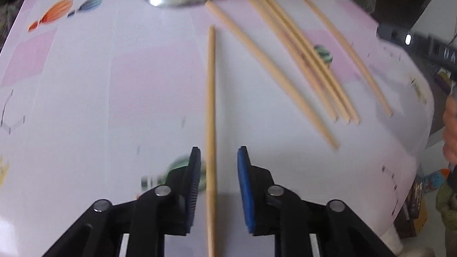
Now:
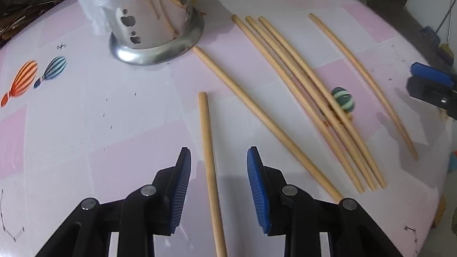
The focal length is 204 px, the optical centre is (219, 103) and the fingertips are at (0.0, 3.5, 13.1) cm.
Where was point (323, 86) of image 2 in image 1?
[307, 41]
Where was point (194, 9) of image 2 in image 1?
out of view
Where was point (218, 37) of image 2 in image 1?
out of view
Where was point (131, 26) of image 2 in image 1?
out of view
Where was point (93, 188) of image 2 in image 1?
[108, 90]
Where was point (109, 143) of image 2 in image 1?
[131, 52]
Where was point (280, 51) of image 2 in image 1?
[275, 13]
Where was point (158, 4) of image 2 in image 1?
out of view
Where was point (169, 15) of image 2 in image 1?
out of view
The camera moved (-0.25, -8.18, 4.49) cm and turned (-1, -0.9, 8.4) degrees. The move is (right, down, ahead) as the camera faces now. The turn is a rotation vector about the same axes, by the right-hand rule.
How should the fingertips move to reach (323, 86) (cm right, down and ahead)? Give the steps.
In image 1: (307, 41)
Lens distortion: too large to triangulate
Depth by eye ≈ 18.1 cm
Right of the camera ≈ 10.2 cm
Down from the camera ≈ -1.6 cm
From the fingertips = (right, down, depth) − fingertips = (10.2, -1.6, 18.1) − (0.0, 3.5, 13.1) = (10.2, -5.1, 5.0) cm
Would closing now pinch that exact spot? no
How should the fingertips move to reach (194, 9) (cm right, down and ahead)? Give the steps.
In image 1: out of view, so can't triangulate
Depth by eye ≈ 23.5 cm
Right of the camera ≈ -3.2 cm
Down from the camera ≈ -11.7 cm
From the fingertips = (right, down, depth) − fingertips = (-3.2, -11.7, 23.5) − (0.0, 3.5, 13.1) = (-3.2, -15.2, 10.4) cm
Would closing now pinch that exact spot? no
